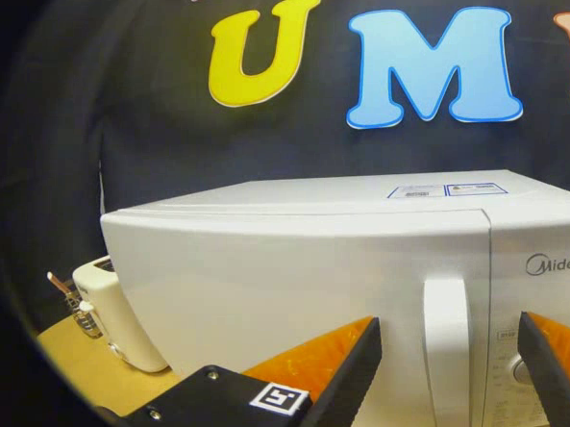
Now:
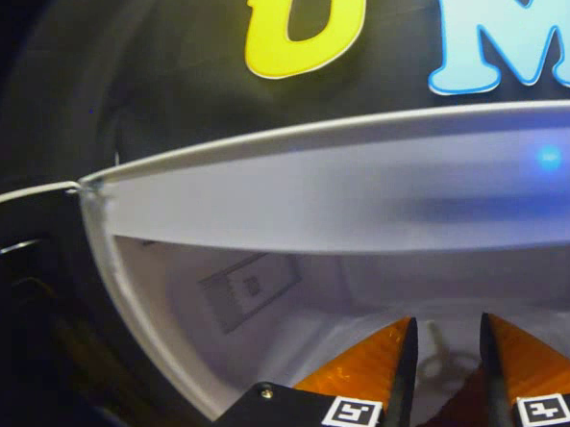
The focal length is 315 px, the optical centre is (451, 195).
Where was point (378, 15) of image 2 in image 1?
[314, 53]
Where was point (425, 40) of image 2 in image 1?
[348, 79]
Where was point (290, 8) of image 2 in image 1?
[245, 42]
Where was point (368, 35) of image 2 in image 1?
[304, 71]
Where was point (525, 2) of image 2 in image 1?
[434, 43]
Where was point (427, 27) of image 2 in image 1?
[350, 67]
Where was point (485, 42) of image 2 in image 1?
[394, 83]
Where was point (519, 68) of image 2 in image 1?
[420, 106]
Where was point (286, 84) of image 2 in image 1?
[240, 111]
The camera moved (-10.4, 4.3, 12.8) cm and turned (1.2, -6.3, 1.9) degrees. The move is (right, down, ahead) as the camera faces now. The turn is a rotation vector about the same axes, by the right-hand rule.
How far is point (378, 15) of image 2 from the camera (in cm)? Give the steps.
In image 1: (314, 53)
Lens distortion: too large to triangulate
Depth ≈ 43.4 cm
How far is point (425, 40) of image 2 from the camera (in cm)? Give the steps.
In image 1: (348, 79)
Lens distortion: too large to triangulate
Depth ≈ 43.2 cm
